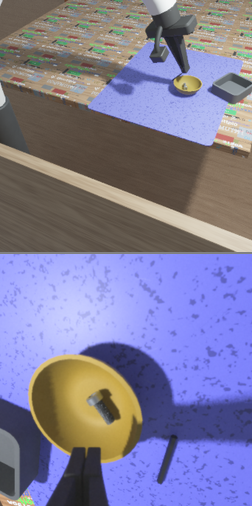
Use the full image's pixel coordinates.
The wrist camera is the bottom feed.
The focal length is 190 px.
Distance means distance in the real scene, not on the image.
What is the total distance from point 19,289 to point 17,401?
10.2cm

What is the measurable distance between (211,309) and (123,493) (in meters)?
0.174

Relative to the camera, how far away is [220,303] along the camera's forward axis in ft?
0.364

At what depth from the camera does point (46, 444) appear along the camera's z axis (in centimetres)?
19.0

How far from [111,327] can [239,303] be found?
0.234 feet

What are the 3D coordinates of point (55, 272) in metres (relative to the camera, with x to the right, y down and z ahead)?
(-0.047, -0.070, 0.124)

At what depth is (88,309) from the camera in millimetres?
128

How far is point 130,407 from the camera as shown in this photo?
0.134m

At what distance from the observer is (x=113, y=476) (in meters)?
0.182

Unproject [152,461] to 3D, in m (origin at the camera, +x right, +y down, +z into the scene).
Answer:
(0.022, 0.068, 0.163)

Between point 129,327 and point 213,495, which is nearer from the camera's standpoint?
point 129,327

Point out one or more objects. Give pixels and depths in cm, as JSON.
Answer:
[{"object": "bowl", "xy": [70, 409], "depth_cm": 15.6}, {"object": "bolt", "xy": [100, 407], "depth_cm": 13.8}]

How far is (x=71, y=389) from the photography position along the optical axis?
0.150 m

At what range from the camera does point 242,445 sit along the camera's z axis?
0.139 meters

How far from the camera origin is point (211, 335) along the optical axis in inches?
4.63

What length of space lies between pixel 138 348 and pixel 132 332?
0.44 inches
